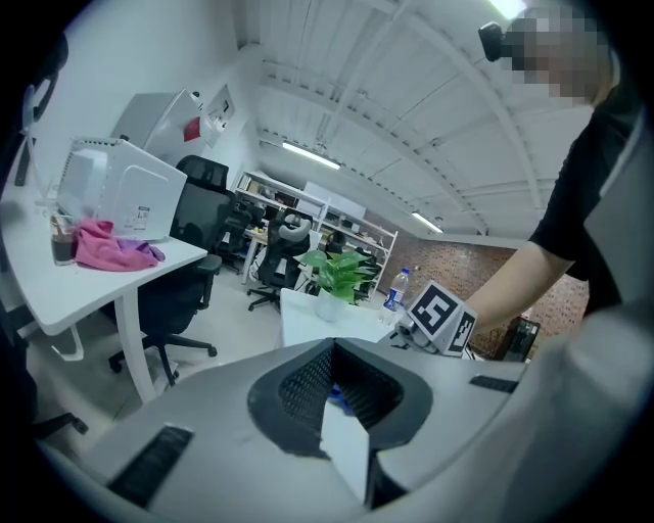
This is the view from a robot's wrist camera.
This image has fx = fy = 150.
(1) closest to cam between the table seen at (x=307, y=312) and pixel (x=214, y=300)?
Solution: the table seen at (x=307, y=312)
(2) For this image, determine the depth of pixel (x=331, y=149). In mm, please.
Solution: 2909 mm
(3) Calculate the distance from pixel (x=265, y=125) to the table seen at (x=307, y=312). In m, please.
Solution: 3.926 m
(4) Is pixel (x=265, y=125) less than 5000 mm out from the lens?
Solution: yes
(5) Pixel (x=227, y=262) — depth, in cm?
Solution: 248.0 cm
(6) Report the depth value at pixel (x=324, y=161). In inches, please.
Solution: 104.0 in
